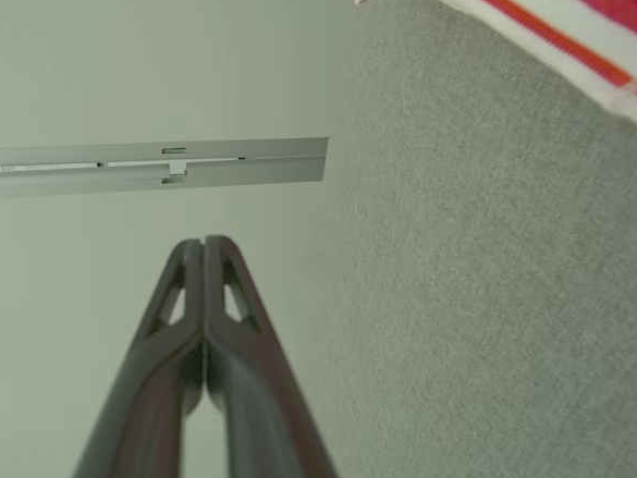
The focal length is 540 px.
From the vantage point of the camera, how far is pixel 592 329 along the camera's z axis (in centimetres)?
19.0

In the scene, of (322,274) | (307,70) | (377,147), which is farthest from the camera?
(307,70)

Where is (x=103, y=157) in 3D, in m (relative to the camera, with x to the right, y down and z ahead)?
(-0.312, -0.120, 0.740)

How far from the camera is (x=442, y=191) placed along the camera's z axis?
264 mm

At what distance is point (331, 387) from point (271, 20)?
0.486 m

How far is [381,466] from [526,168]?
21.8 cm

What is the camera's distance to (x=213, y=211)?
0.846 m

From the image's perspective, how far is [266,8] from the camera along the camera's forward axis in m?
0.691

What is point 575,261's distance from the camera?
0.193 metres

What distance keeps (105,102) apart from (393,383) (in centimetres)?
57.1

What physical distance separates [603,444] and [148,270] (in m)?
0.759

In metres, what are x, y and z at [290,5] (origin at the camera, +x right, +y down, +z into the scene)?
(-0.035, -0.307, 0.699)

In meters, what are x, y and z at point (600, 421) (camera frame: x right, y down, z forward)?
(0.084, 0.056, 0.190)

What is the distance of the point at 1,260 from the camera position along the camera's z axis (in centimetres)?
78.2

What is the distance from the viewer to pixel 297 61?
74.6cm

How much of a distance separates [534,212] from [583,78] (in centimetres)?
7.9

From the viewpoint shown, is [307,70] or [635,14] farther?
[307,70]

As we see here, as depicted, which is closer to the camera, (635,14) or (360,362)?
(635,14)

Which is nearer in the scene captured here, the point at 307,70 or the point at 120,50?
the point at 120,50

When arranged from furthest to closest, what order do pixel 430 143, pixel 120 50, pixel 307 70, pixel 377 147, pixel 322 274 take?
pixel 307 70 → pixel 120 50 → pixel 322 274 → pixel 377 147 → pixel 430 143

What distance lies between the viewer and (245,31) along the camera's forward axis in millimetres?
700

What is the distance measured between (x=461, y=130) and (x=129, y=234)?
683 mm

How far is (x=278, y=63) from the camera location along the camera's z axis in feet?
2.427
